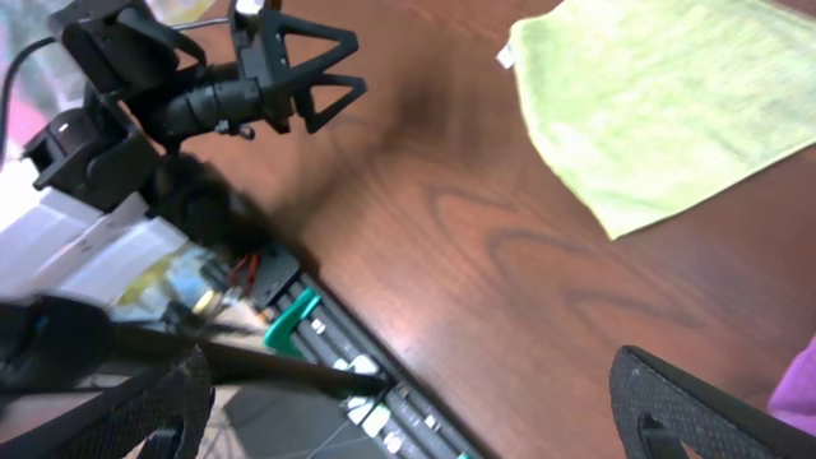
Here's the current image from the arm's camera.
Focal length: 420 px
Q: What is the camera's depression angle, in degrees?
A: About 60 degrees.
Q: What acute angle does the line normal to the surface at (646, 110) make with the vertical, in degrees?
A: About 0 degrees.
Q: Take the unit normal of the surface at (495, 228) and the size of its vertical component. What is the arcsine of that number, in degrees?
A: About 90 degrees.
